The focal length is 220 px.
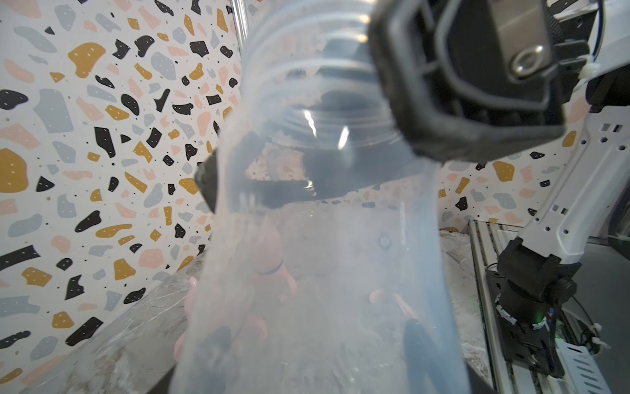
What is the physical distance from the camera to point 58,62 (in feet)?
1.277

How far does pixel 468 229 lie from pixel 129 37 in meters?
0.981

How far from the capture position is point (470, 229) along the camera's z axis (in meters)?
0.650

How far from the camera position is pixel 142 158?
0.524m

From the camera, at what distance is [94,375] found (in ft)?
1.293

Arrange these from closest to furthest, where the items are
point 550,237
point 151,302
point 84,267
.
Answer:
point 550,237, point 84,267, point 151,302

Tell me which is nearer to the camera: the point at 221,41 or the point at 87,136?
the point at 87,136

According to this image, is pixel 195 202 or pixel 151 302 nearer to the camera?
pixel 151 302

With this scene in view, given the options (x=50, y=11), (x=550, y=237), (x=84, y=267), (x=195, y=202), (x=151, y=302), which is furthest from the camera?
(x=195, y=202)

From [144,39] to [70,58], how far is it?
0.150m

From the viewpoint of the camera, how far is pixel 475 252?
1.852 feet

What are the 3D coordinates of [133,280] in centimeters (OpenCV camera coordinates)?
(-43.9, 17.3, 54.0)

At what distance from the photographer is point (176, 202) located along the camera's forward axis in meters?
0.611

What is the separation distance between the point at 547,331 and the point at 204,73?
37.24 inches

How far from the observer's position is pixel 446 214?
718 mm

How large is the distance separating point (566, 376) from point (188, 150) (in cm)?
88.4

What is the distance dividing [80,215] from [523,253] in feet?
2.675

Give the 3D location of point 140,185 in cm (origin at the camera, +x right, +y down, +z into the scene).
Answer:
(-41.1, -4.4, 52.7)

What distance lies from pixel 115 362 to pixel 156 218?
0.956ft

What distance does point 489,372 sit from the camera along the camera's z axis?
35.0cm

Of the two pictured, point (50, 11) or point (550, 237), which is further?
point (50, 11)

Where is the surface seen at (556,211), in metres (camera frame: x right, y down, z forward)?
(0.355, 0.008, 0.317)

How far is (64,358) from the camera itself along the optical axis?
1.440ft
